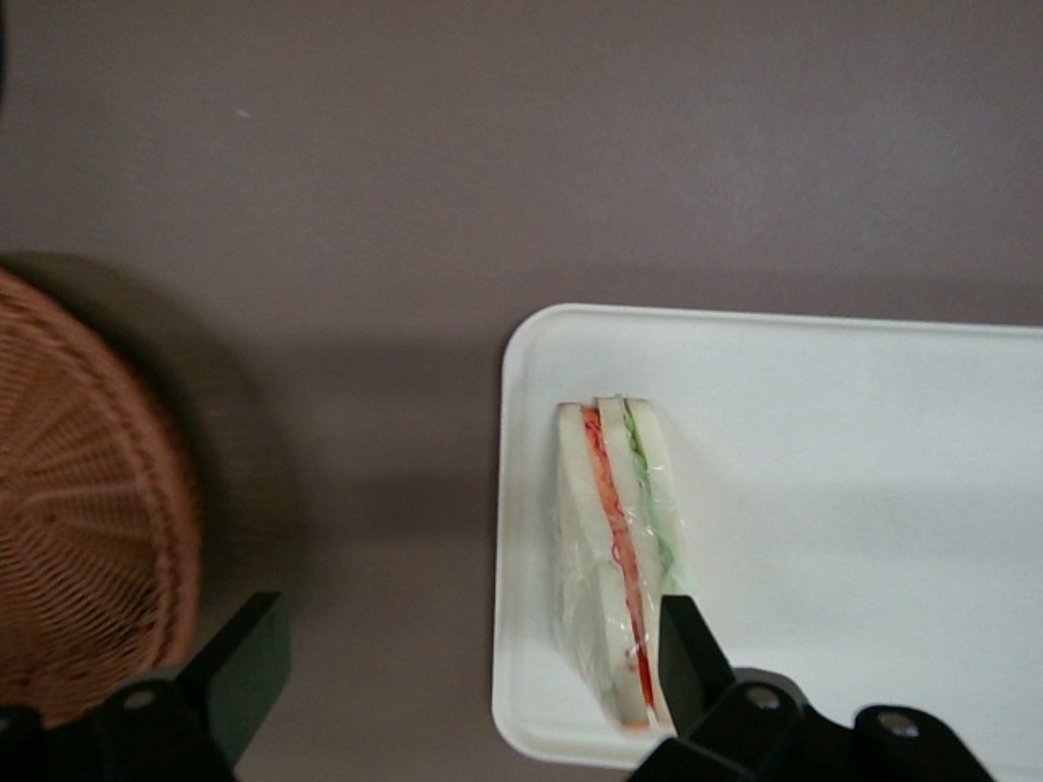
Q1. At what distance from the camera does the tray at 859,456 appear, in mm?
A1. 323

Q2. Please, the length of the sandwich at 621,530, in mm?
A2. 151

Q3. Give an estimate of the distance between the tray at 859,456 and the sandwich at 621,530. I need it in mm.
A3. 137

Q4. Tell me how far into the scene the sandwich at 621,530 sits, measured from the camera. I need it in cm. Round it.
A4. 28

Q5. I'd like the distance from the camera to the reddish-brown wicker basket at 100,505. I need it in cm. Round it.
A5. 35

